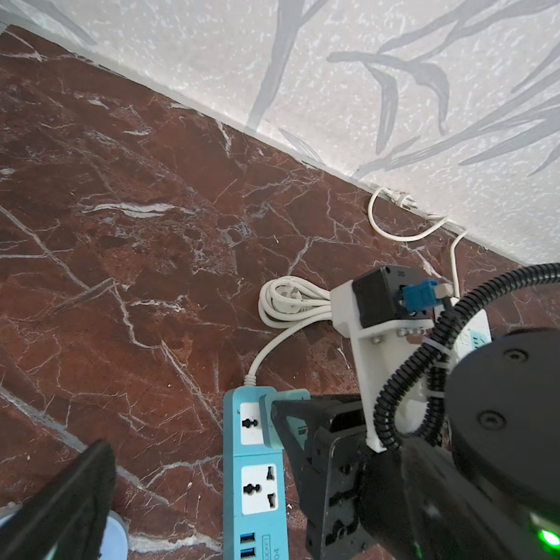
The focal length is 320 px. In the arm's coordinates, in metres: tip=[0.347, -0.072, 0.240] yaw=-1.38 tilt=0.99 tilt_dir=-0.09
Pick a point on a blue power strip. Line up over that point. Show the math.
Blue power strip: at (255, 526)
Where the gripper would land: (156, 455)
Error right in the picture ≈ 0.083 m
Error up in the picture ≈ -0.051 m
Picture right, in the arm's axes = (cos(yaw), sin(yaw)) = (cos(-1.38), sin(-1.38)) = (0.190, -0.982)
Picture up, in the arm's axes = (-sin(yaw), cos(yaw)) = (0.982, 0.190)
Move = error right × picture right + error up × picture up = 0.083 × (0.190, -0.982) + (-0.051) × (0.982, 0.190) = (-0.034, -0.091) m
Goal = tip + move = (0.347, -0.072) + (-0.034, -0.091) = (0.313, -0.163) m
Length of the move = √((-0.034)² + (-0.091)²) = 0.097 m
Lined up before moving (within 0.02 m)? 0.097 ≥ 0.02, so no
